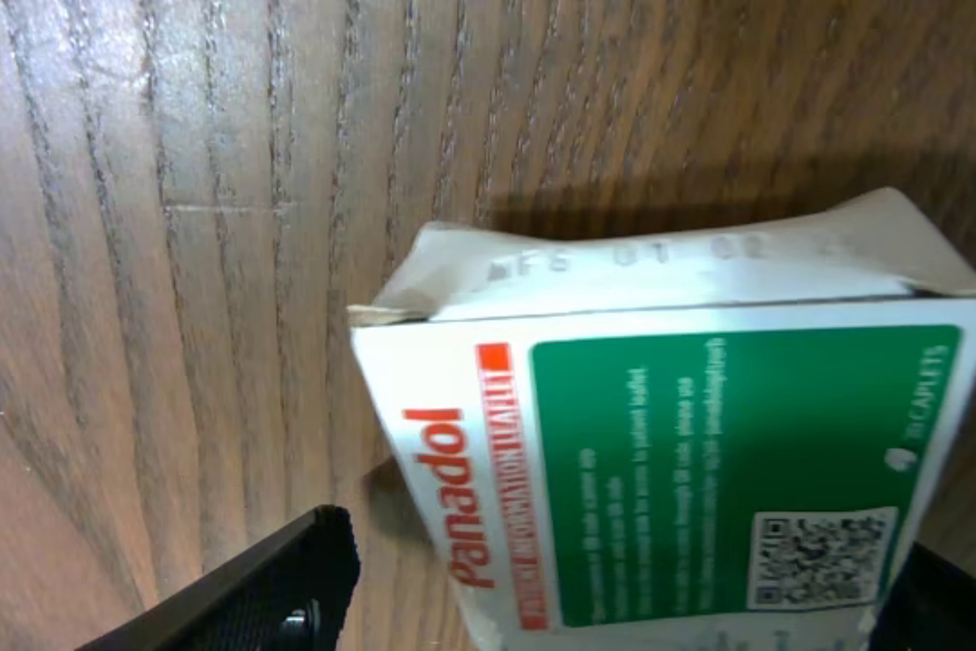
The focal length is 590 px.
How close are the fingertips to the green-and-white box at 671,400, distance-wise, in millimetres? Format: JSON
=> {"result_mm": 52}
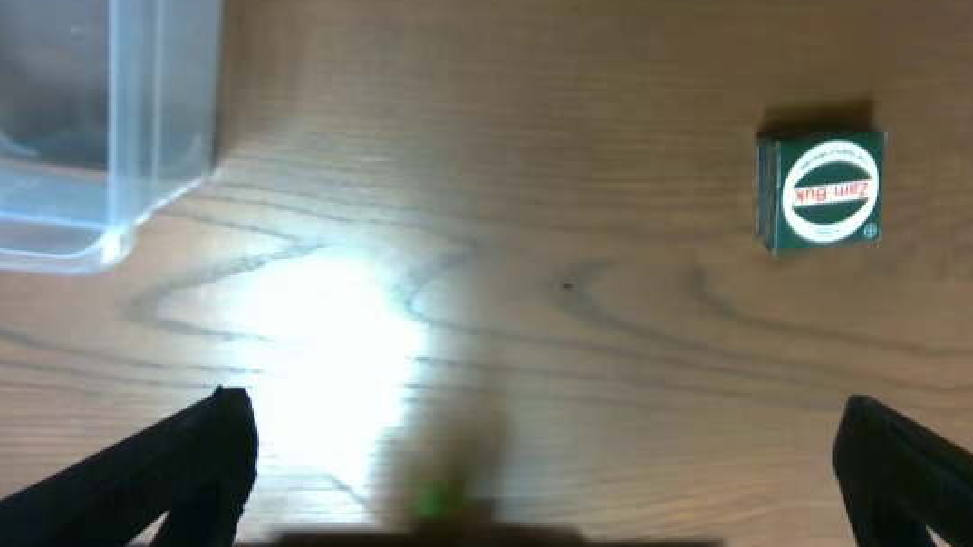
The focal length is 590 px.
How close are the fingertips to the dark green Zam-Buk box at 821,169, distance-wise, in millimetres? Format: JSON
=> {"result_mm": 273}
